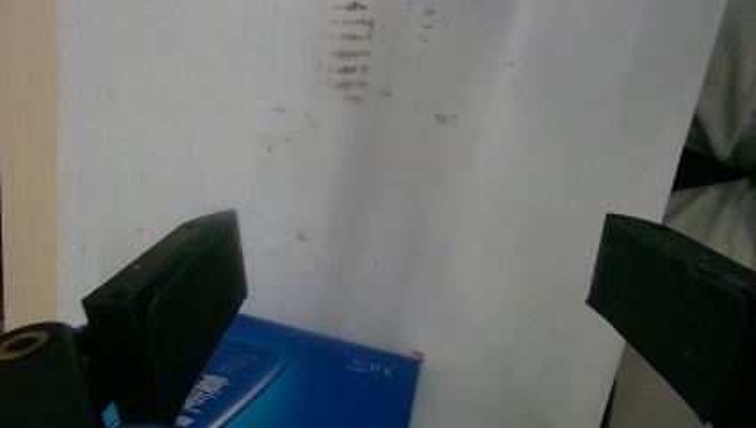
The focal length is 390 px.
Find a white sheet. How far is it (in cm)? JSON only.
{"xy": [500, 179], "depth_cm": 28.1}
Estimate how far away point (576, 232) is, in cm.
27.7
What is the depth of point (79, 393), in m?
0.052
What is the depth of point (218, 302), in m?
0.084
